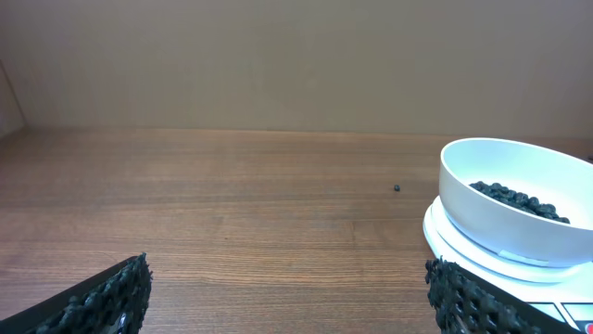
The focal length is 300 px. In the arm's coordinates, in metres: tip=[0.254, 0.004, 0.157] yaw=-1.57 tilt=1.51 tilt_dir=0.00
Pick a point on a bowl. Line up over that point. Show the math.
Bowl: pixel (530, 239)
Where the gripper would land: below the image
Gap right in the image ≈ 0.191 m
Gap up in the image ≈ 0.116 m
Image right, in the arm's axes = (cos(yaw), sin(yaw)) = (cos(-1.57), sin(-1.57)) = (0.001, -1.000)
Image up, in the arm's axes = (-sin(yaw), cos(yaw)) = (1.000, 0.001)
Move = gap right × image right + gap up × image up = 0.191 × (0.001, -1.000) + 0.116 × (1.000, 0.001) = (0.116, -0.191) m
Goal = tip + move = (0.254, 0.004) + (0.116, -0.191) = (0.370, -0.187) m
Length of the move = √(0.116² + (-0.191)²) = 0.223 m
Lined up already (within 0.02 m)? 0.223 ≥ 0.02, so no
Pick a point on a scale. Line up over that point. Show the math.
Scale: pixel (554, 289)
Where the gripper would land: below the image
Gap right in the image ≈ 0.236 m
Gap up in the image ≈ 0.115 m
Image right, in the arm's axes = (cos(yaw), sin(yaw)) = (cos(-1.57), sin(-1.57)) = (0.001, -1.000)
Image up, in the arm's axes = (-sin(yaw), cos(yaw)) = (1.000, 0.001)
Move = gap right × image right + gap up × image up = 0.236 × (0.001, -1.000) + 0.115 × (1.000, 0.001) = (0.115, -0.236) m
Goal = tip + move = (0.254, 0.004) + (0.115, -0.236) = (0.369, -0.232) m
Length of the move = √(0.115² + (-0.236)²) = 0.263 m
Lined up already (within 0.02 m)? 0.263 ≥ 0.02, so no
